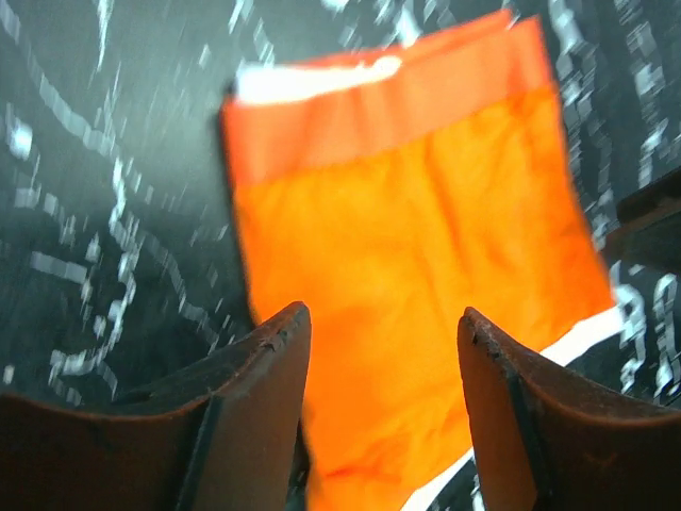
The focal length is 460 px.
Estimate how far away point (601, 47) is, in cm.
27.1
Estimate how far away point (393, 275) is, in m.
0.21
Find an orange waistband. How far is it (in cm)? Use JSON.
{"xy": [481, 63], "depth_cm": 22.1}
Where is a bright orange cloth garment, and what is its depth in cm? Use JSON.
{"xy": [409, 213], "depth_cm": 21.4}
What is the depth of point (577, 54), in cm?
26.3
